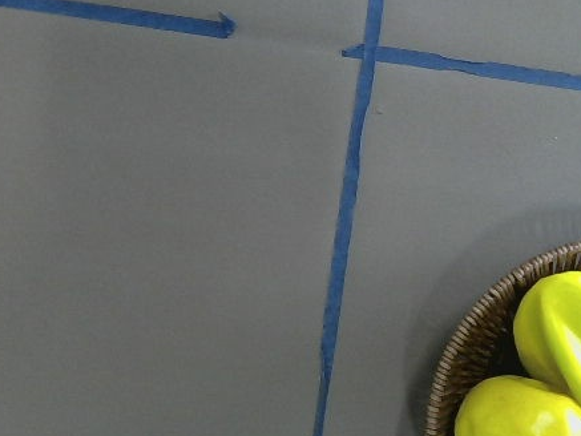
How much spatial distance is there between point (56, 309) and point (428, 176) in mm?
250

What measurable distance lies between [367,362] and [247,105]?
181 mm

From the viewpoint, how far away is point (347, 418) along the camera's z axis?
39.2cm

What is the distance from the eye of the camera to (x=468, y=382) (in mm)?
373

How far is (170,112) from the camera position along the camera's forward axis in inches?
15.39

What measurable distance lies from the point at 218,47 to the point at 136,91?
59 mm

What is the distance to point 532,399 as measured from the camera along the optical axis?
0.32 meters

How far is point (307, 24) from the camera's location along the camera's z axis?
0.40 m

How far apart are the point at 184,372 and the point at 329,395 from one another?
3.68 inches

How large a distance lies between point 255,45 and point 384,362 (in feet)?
0.72

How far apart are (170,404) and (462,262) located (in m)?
0.21

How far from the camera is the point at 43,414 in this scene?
1.264 feet

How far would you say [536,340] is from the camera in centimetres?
34.4

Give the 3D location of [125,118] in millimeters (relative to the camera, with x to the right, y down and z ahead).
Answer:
(-103, -62, 390)

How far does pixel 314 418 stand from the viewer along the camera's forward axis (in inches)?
15.41

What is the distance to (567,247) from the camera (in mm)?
353

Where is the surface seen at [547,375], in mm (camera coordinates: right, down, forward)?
(147, 90, 347)

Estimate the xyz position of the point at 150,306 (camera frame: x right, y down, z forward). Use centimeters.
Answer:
(-8.8, 5.6, 38.9)
